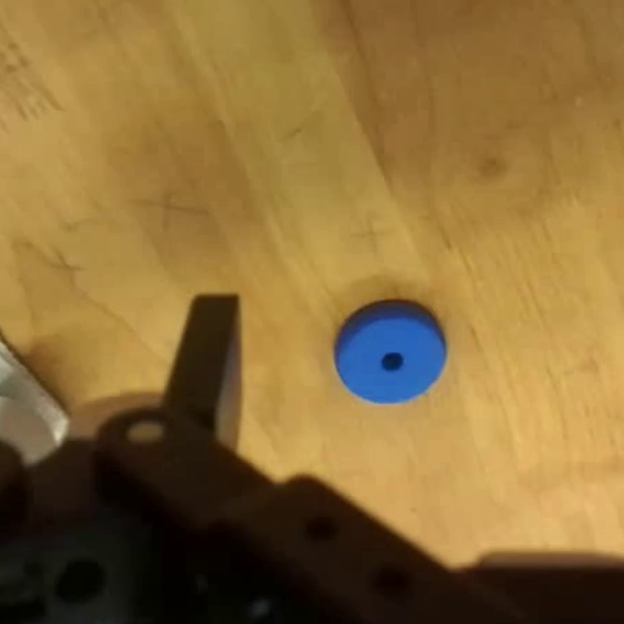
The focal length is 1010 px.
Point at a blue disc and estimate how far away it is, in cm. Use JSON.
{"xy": [389, 336], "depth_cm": 33.3}
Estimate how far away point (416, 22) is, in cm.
29.4
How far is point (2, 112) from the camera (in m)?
0.29
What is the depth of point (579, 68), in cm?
30.5
